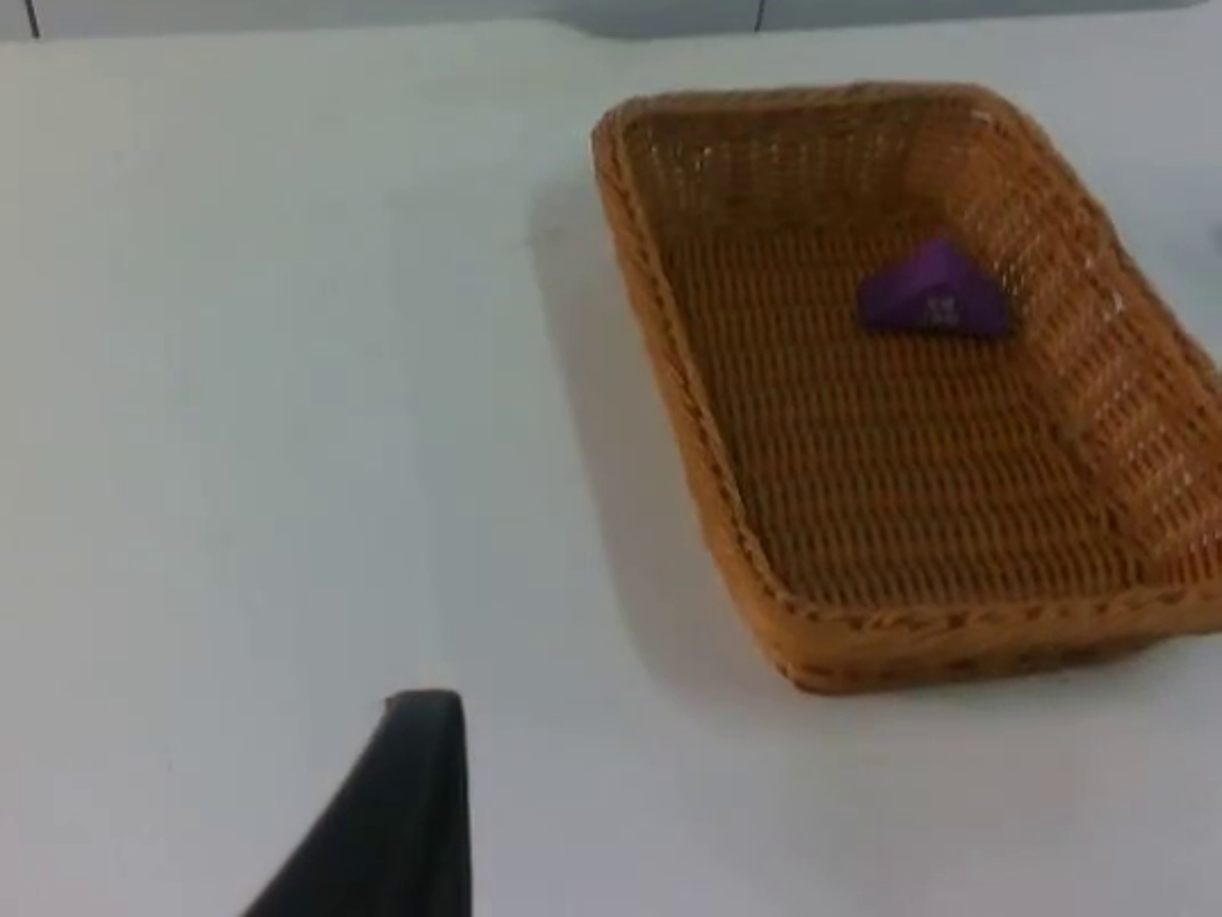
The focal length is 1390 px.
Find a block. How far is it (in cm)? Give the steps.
Pixel: (931, 290)
Endpoints: (864, 280), (1005, 292)
Apparent span = sqrt((1005 - 864)^2 + (292 - 280)^2) = 142 px
Physical span ≈ 5.8 cm
Distance from the camera = focal length * physical span / apparent span = 1390 * 5.8 / 142 = 56.8 cm
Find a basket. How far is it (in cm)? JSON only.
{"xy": [675, 347], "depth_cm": 51.8}
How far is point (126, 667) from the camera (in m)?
0.483
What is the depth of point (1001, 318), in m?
0.595
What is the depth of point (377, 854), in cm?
11.9
